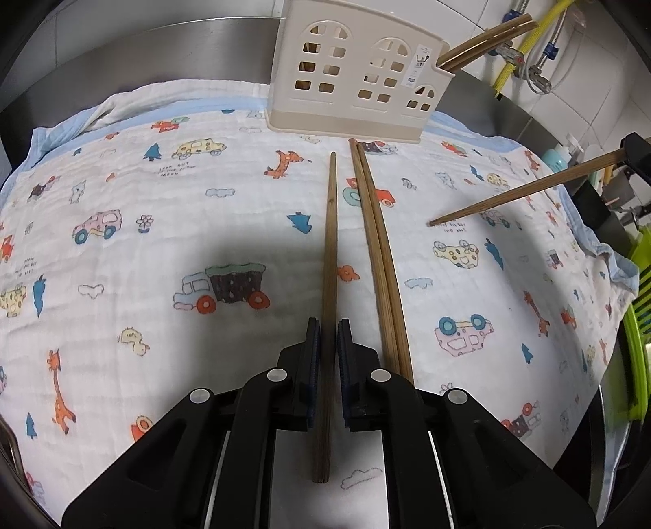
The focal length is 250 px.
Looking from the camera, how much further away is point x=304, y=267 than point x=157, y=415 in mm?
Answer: 64
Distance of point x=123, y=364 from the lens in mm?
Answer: 89
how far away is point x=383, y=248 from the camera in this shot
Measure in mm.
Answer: 166
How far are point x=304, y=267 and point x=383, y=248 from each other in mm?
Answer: 56
